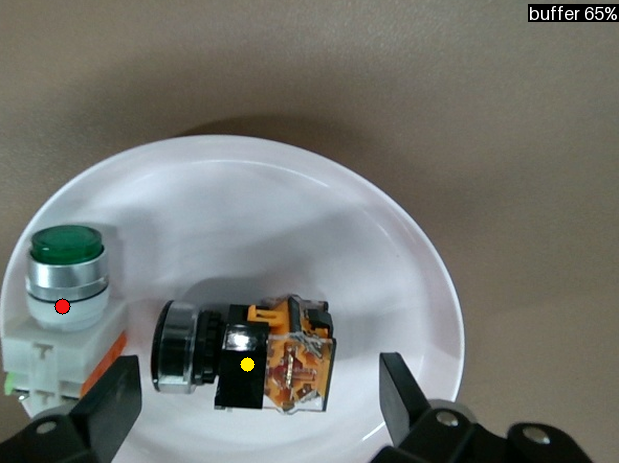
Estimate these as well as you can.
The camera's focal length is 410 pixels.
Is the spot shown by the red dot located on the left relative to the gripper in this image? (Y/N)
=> Y
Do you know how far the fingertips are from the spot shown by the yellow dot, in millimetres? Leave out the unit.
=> 12
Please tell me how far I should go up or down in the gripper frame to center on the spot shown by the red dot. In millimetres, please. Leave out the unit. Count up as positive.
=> 28
